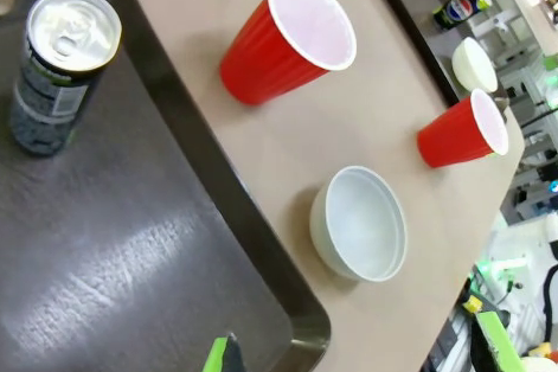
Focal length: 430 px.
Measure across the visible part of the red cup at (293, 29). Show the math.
Actual size ≈ 11.9 cm
Endpoints: (223, 58), (343, 9)
Size in pixels = √((343 - 223)² + (58 - 9)²) = 130 px
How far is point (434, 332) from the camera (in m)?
0.491
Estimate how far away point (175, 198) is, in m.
0.313
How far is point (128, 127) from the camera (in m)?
0.301
